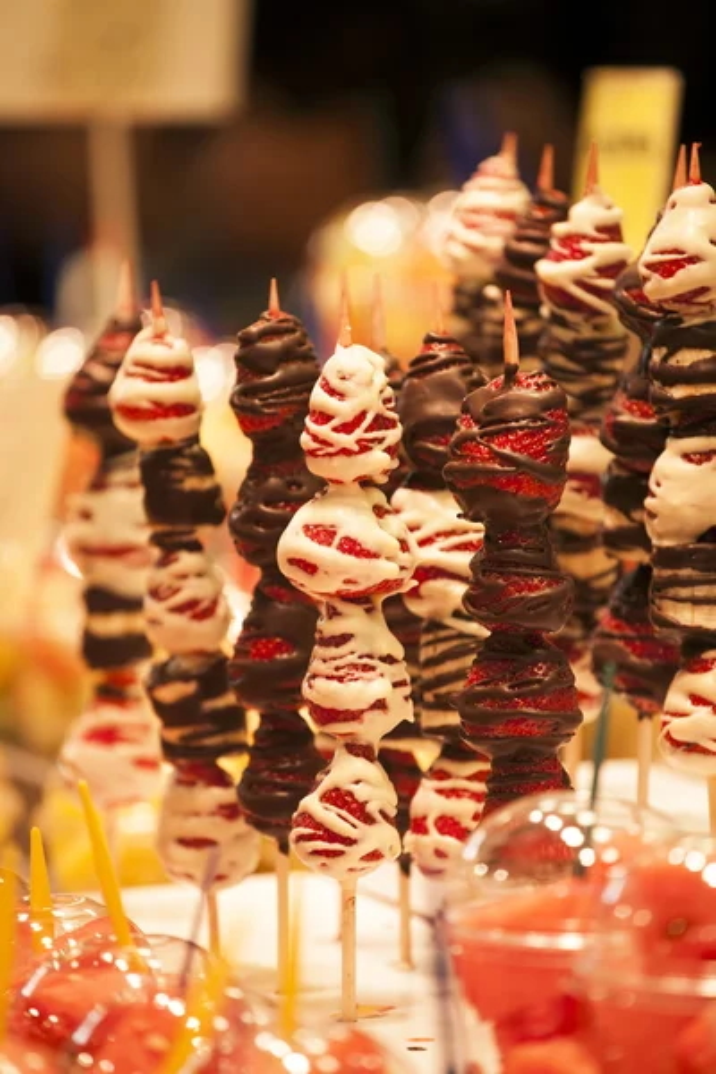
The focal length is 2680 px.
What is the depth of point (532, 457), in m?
0.811
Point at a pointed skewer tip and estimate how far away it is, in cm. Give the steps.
Position in the image: (511, 340)
Opposite edges: (507, 290), (511, 382)
Size in pixels = √((511 - 507)² + (382 - 290)²) = 92 px
Actual size ≈ 2.8 cm
Depth = focal length × actual size / size in pixels = 2680 × 2.8 / 92 = 81.6 cm
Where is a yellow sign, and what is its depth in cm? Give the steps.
Position in the image: (630, 140)
Opposite edges: (629, 68), (636, 253)
Size in pixels = √((636 - 629)² + (253 - 68)²) = 185 px
Actual size ≈ 8.3 cm
Depth = focal length × actual size / size in pixels = 2680 × 8.3 / 185 = 120.2 cm
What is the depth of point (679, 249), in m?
0.825
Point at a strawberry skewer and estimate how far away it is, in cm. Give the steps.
Position in the image: (349, 625)
Opposite edges: (344, 292), (349, 1017)
Size in pixels = √((349 - 344)² + (1017 - 292)²) = 725 px
Actual size ≈ 22.9 cm
Depth = focal length × actual size / size in pixels = 2680 × 22.9 / 725 = 84.7 cm
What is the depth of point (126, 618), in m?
1.047
